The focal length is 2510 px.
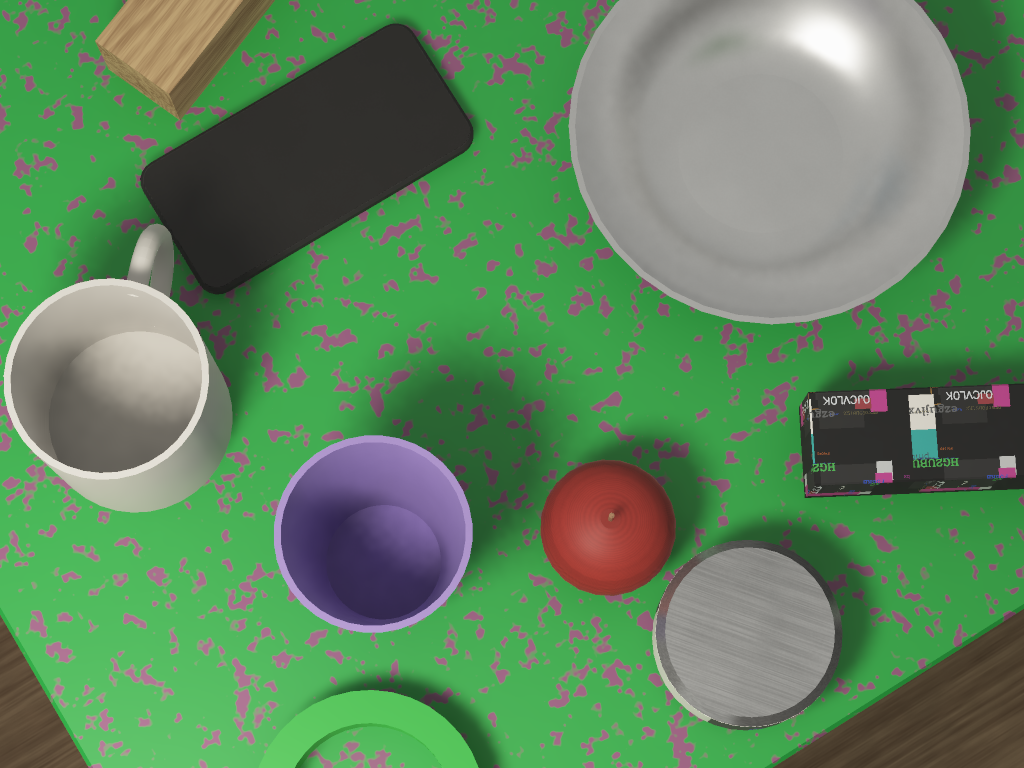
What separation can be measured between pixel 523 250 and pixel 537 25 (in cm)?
11.4

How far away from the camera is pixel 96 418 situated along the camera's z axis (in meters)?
1.185

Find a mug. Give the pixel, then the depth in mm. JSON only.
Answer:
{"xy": [120, 387], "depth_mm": 1188}

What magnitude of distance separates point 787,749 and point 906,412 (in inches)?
6.51

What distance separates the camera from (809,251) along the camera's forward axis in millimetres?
1200

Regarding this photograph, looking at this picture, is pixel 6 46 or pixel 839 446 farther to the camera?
pixel 6 46

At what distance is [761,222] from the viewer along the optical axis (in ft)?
3.954

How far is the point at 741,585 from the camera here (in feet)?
3.740

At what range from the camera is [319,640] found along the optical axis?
1169 millimetres

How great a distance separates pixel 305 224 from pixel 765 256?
0.724ft

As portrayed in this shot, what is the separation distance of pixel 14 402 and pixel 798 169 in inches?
15.36

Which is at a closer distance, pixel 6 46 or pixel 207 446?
pixel 207 446

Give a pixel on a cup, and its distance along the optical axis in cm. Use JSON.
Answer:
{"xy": [373, 534], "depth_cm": 117.5}

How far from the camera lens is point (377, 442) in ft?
3.556

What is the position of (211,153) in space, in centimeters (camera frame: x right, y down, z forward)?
(-14.5, -11.1, 120.6)

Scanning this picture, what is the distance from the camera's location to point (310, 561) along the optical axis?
113.5 cm

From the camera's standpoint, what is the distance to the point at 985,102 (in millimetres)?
1222

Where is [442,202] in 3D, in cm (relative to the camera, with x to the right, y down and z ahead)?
(-3.4, -8.8, 121.1)
